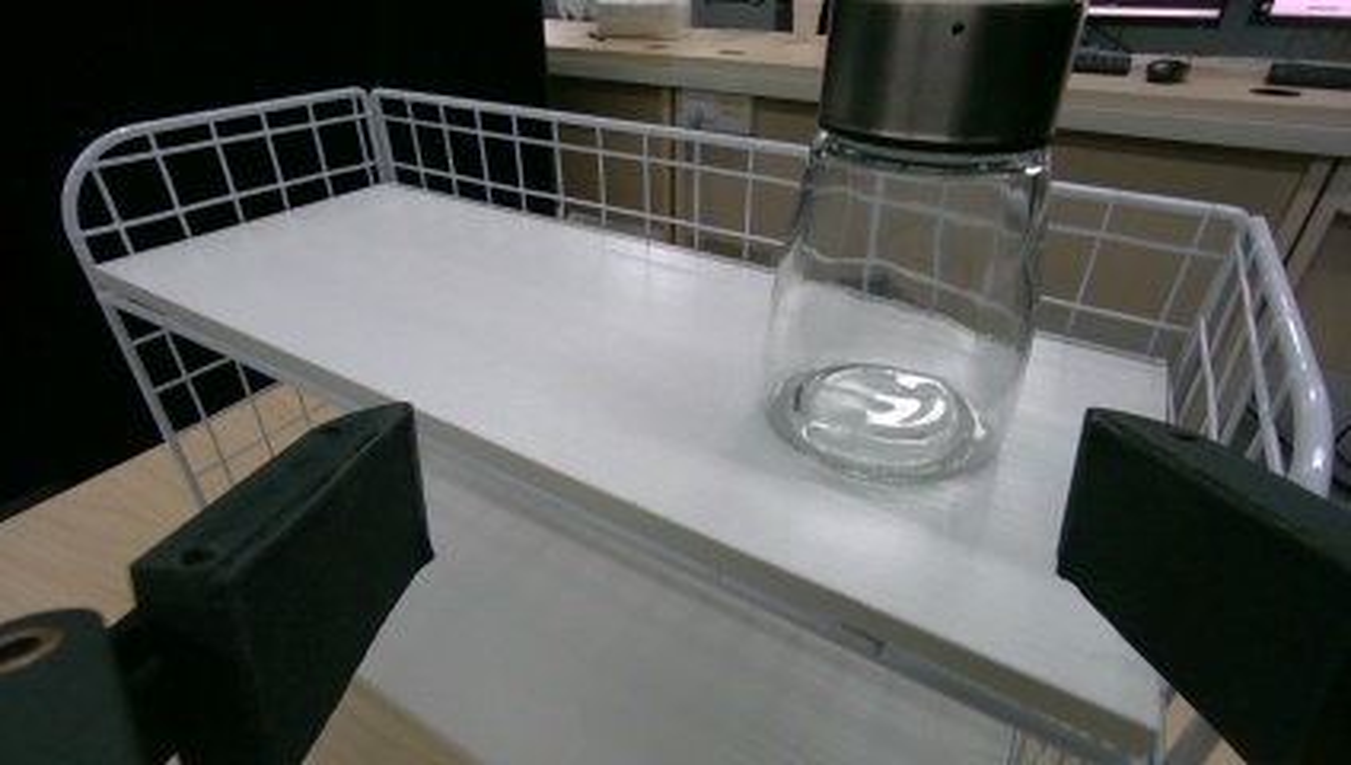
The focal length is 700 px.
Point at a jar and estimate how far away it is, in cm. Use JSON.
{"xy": [906, 278], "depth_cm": 14.9}
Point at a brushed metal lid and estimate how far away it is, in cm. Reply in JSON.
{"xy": [944, 68], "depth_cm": 12.9}
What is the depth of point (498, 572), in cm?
40.1
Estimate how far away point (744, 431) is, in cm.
19.0
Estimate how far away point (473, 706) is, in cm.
32.9
